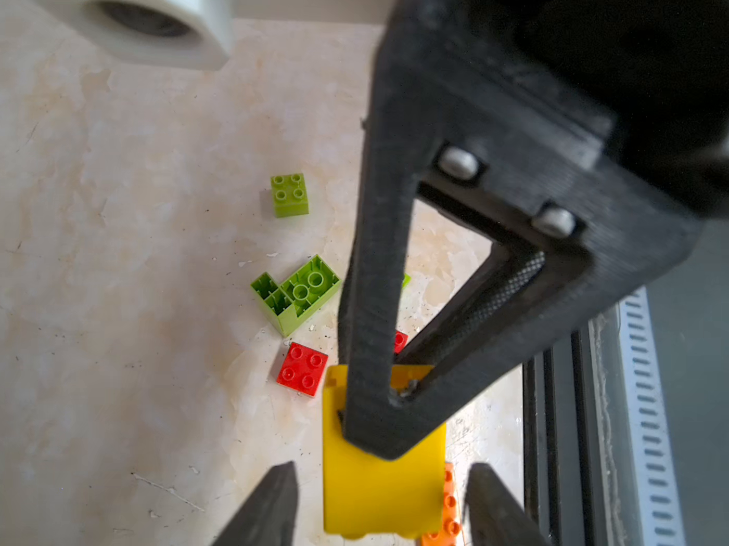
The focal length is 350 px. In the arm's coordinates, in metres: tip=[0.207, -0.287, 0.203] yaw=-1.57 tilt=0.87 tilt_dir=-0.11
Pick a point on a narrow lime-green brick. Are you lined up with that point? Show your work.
Narrow lime-green brick: at (289, 191)
Spot straight below the gripper: (374, 484)
Error right in the picture: about -0.058 m
Error up in the picture: about 0.215 m
Picture right, in the arm's axes = (cos(yaw), sin(yaw)) = (cos(-1.57), sin(-1.57)) = (0.001, -1.000)
Picture up, in the arm's axes = (-sin(yaw), cos(yaw)) = (1.000, 0.001)
Move = error right * picture right + error up * picture up = -0.058 * (0.001, -1.000) + 0.215 * (1.000, 0.001) = (0.215, 0.058) m
Goal = tip + move = (0.207, -0.287) + (0.215, 0.058) = (0.422, -0.229) m
Length of the move = sqrt(0.215^2 + 0.058^2) = 0.223 m
Lined up (within 0.02 m)? 0.223 >= 0.02, so no
